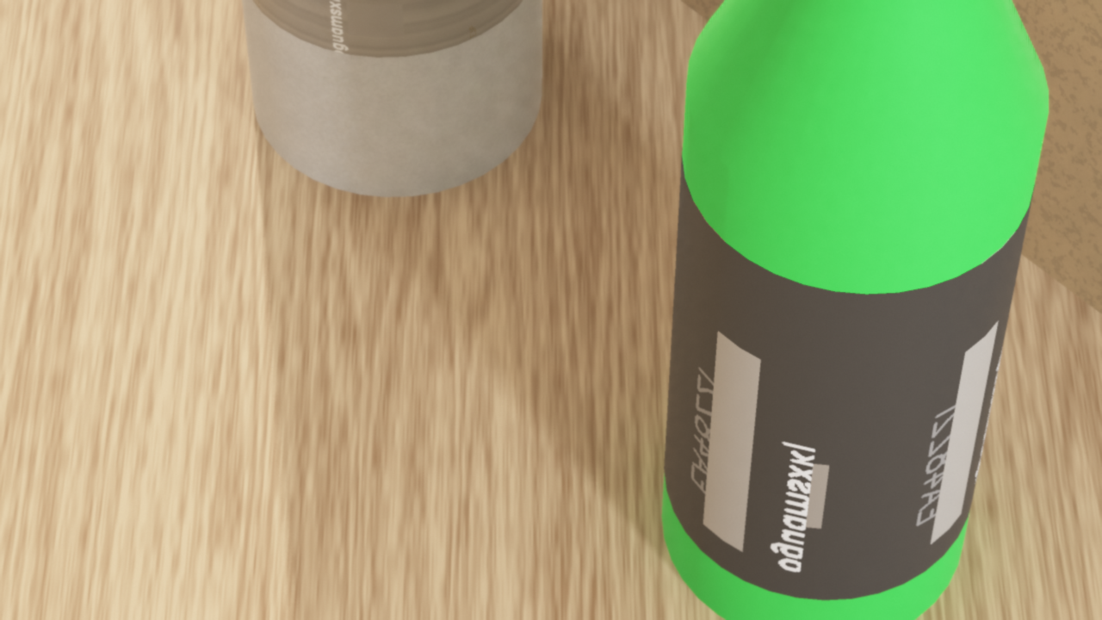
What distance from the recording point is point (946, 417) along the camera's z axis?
1.552ft

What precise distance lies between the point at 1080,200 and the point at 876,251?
0.13 metres

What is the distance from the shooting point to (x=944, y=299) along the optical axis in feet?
1.46

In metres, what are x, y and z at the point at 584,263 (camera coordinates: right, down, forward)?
(0.007, -0.009, 0.573)

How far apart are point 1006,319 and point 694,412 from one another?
0.178 ft

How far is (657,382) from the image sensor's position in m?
0.56

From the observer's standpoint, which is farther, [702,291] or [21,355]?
[21,355]

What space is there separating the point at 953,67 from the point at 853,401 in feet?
0.21

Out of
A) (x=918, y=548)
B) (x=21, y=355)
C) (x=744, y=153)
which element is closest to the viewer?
(x=744, y=153)

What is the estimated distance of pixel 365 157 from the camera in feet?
1.89

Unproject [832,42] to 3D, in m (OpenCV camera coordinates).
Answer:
(0.041, -0.038, 0.418)

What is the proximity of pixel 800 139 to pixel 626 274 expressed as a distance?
149 millimetres

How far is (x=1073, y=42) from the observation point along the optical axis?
0.53m

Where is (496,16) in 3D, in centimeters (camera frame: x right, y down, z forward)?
(-1.0, -5.6, 55.7)

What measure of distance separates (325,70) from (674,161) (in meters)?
0.08

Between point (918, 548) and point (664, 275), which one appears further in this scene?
point (664, 275)

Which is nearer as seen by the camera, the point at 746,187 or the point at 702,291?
the point at 746,187

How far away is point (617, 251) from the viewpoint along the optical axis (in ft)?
1.89

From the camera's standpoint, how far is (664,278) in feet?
1.87

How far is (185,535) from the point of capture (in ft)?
1.74

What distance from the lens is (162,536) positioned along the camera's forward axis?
1.744 feet

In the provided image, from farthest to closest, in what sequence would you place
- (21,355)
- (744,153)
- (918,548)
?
(21,355) > (918,548) > (744,153)
